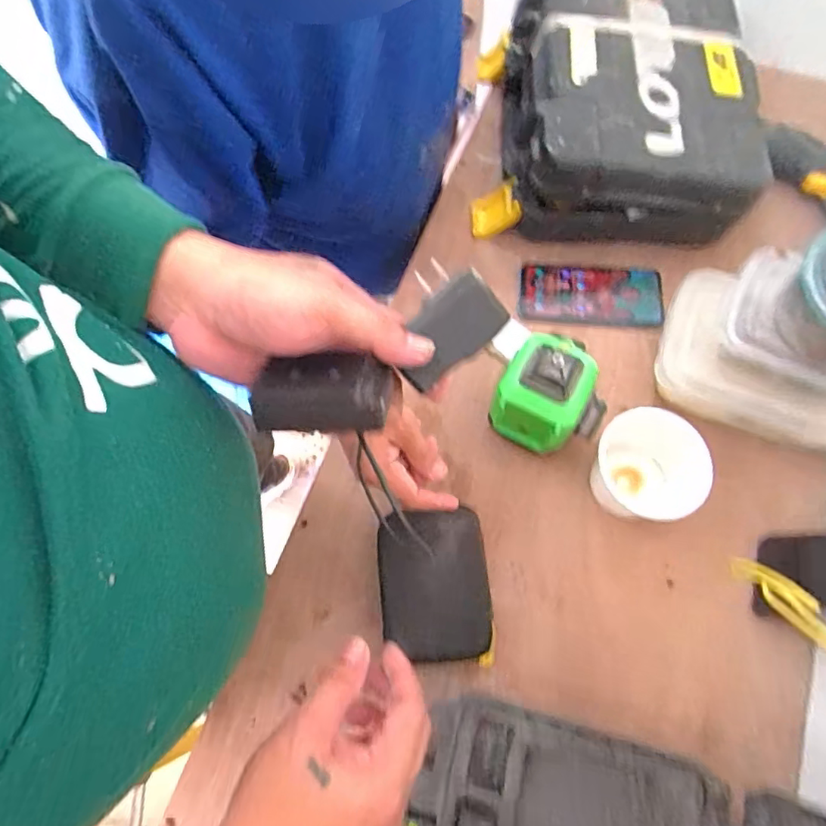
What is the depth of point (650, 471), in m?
0.48
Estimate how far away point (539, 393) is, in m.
0.49
